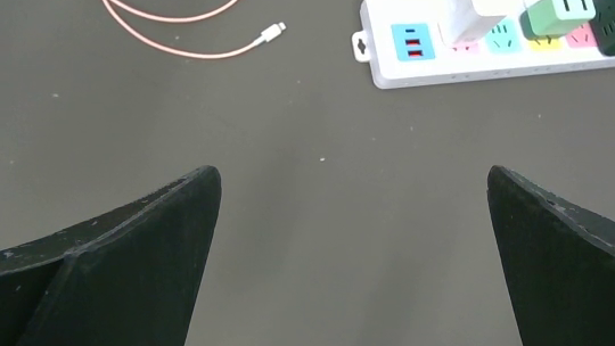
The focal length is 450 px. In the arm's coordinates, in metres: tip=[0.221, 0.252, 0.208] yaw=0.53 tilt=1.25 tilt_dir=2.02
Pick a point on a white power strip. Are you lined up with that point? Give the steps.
White power strip: pixel (501, 54)
Spot straight below the gripper: (294, 234)
Offset right in the picture ≈ 0.166 m
Offset up in the picture ≈ 0.152 m
Picture right, in the arm's axes = (cos(yaw), sin(yaw)) = (cos(0.53), sin(0.53)) = (0.863, 0.506)
Picture up, in the arm's axes = (-sin(yaw), cos(yaw)) = (-0.506, 0.863)
Move = offset right × picture right + offset up × picture up = 0.166 × (0.863, 0.506) + 0.152 × (-0.506, 0.863) = (0.066, 0.215) m
New position = tip + move = (0.221, 0.252) + (0.066, 0.215) = (0.287, 0.467) m
Length of the move = √(0.066² + 0.215²) = 0.225 m
Lined up (within 0.02 m)? 0.225 ≥ 0.02, so no
